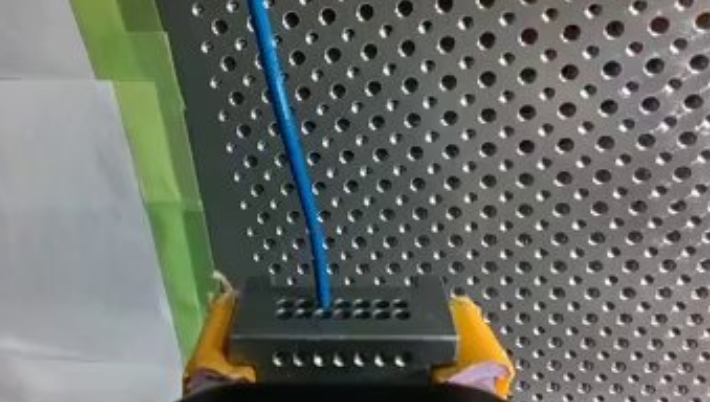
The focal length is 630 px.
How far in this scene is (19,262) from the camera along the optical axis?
475 millimetres

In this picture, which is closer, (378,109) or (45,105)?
(378,109)

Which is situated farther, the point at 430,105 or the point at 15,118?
the point at 15,118

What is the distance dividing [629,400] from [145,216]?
0.353m

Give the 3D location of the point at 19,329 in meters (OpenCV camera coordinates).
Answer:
(-0.282, 0.108, 0.520)

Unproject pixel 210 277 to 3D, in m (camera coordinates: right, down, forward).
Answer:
(-0.101, 0.053, 0.436)

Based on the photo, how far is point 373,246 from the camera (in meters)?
0.401

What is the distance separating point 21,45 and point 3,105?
0.048 metres

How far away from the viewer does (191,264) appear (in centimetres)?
43.3

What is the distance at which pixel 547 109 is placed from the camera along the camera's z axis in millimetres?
341

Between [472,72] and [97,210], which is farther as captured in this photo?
[97,210]

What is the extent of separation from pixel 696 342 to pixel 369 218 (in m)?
0.220

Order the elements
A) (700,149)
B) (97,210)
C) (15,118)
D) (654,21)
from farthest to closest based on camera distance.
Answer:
(97,210), (15,118), (700,149), (654,21)

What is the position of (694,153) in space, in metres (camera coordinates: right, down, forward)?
(0.179, -0.025, 0.341)

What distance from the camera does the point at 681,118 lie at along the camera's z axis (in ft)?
1.093

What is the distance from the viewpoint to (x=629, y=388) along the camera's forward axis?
1.401 ft

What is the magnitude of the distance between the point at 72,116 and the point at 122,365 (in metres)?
0.219

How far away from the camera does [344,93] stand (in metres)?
0.357

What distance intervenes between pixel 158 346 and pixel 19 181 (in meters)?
0.159

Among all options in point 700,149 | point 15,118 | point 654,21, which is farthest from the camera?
point 15,118

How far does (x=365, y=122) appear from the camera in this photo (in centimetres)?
36.1

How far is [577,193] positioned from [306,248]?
0.168 metres

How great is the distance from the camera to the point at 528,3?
12.53 inches
